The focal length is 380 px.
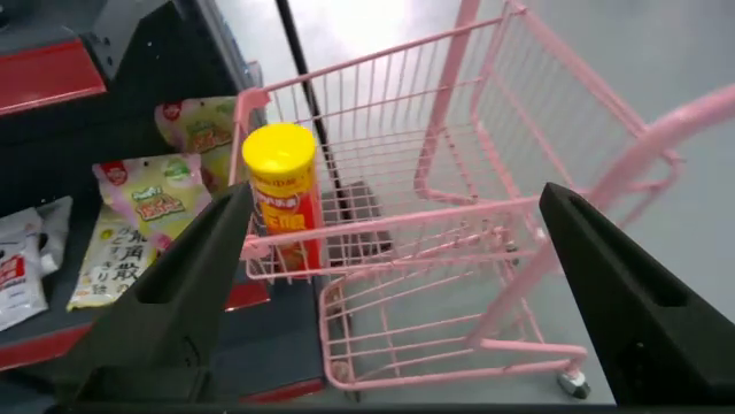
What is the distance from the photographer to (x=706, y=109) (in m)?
0.30

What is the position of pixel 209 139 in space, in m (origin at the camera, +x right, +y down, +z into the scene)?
(-0.272, -0.117, 0.676)

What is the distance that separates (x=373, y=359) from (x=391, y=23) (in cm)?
180.8

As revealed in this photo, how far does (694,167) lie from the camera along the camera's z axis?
4.184 ft

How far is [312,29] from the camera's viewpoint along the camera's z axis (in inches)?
84.77

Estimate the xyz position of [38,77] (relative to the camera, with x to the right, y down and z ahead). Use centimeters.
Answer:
(-27.4, -10.8, 32.5)

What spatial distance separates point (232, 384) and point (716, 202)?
150.0 centimetres

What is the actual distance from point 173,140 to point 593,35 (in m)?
2.05

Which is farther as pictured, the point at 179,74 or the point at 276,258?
the point at 179,74

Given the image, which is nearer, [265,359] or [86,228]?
[86,228]

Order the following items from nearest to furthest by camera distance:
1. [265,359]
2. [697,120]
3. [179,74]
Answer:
[697,120], [179,74], [265,359]

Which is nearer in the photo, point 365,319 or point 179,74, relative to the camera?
point 179,74

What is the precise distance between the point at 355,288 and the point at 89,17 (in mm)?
893

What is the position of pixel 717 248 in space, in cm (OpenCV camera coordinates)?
(101.3, 12.3, 109.8)

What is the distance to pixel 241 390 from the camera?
0.92 meters

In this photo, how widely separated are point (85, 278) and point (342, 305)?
569 mm

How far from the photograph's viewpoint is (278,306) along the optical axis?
40.41 inches

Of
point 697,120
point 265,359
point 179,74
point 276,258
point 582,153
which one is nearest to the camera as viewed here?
point 697,120

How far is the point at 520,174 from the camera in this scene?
138.5cm

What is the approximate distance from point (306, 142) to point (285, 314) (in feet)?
2.43

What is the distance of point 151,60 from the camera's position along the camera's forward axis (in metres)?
0.63

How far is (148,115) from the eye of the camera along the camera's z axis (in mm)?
702

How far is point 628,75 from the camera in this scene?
1698 millimetres
